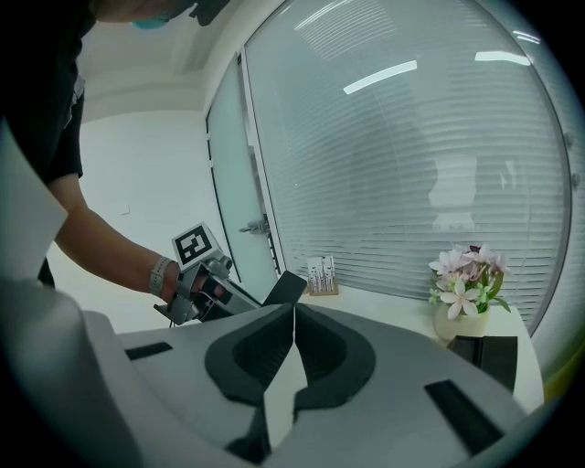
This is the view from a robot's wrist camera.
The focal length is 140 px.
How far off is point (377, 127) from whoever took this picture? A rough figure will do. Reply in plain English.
11 inches.
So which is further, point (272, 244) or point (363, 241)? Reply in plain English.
Looks like point (272, 244).
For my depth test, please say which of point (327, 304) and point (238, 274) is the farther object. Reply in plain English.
Point (238, 274) is further away.
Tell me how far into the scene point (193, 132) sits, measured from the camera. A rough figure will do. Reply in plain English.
It's roughly 45 inches from the lens.
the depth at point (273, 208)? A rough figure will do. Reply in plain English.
Point (273, 208) sits about 27 inches away.
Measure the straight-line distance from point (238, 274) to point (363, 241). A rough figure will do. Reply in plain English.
Close to 56 inches.
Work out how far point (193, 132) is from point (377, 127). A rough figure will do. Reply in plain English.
Estimated: 71 inches.
